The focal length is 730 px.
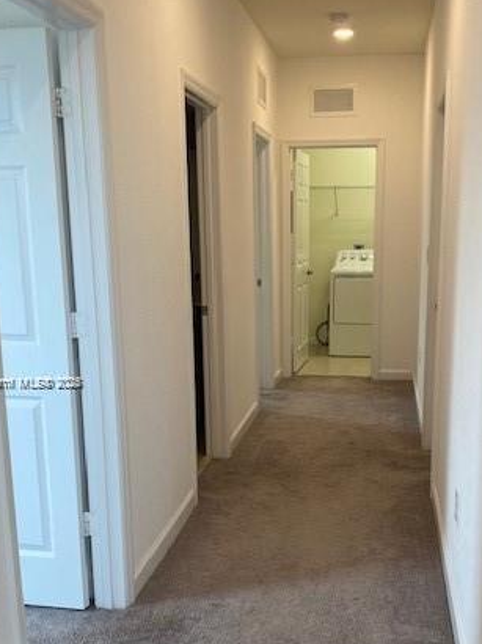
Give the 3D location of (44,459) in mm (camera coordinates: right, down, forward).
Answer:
(-707, 498, 2655)

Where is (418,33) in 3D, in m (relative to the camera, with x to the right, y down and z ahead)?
(1.29, -2.08, 5.46)

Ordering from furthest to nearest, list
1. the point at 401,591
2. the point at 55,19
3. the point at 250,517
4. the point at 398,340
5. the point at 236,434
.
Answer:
the point at 398,340, the point at 236,434, the point at 250,517, the point at 401,591, the point at 55,19

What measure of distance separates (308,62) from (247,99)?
1.51 metres

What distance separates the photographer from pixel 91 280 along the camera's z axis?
257cm

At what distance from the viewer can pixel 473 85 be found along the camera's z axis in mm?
2468

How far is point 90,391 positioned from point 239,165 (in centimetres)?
252

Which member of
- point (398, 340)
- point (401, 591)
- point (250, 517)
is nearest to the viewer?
point (401, 591)

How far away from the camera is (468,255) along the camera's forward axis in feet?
8.09

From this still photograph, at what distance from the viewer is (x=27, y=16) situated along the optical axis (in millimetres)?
2473

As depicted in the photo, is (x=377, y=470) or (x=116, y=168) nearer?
(x=116, y=168)

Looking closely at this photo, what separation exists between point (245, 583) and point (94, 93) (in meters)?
1.89

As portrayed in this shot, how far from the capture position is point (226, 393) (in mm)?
4388

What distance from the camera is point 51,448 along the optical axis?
2640mm

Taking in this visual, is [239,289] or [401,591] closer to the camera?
[401,591]

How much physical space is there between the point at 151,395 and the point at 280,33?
3.46m

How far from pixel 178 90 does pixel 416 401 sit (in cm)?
306

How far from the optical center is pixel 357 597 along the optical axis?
8.96ft

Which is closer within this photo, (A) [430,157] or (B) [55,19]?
(B) [55,19]

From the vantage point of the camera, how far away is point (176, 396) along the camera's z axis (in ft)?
11.1

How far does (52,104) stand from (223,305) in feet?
6.39

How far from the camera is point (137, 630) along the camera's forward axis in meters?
2.54

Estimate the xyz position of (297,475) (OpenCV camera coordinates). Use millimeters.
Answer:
(319, 866, 4083)
